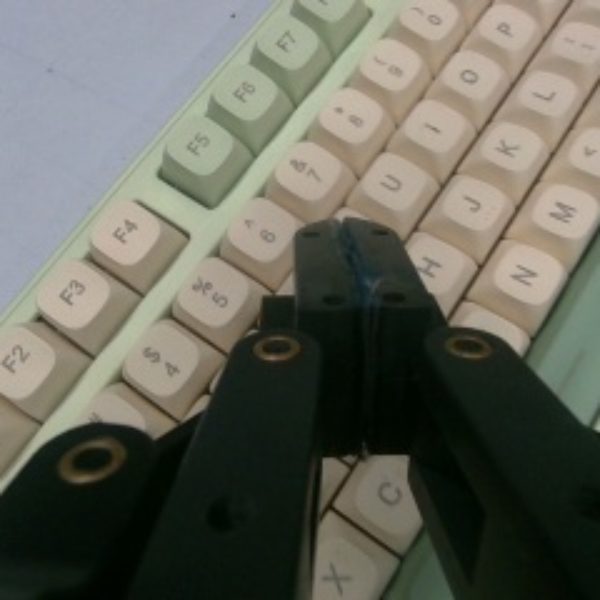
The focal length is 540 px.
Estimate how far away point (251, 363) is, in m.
0.075
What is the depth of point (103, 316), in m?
0.126
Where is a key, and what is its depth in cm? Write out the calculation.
Location: (463, 213)
Edge pixels: (452, 244), (488, 184)
Span in pixels = √((488 - 452)² + (244 - 184)²) = 70 px
Actual span ≈ 1.7 cm
Depth = focal length × actual span / span in pixels = 540 × 1.7 / 70 = 13.1 cm
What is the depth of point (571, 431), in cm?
6.2
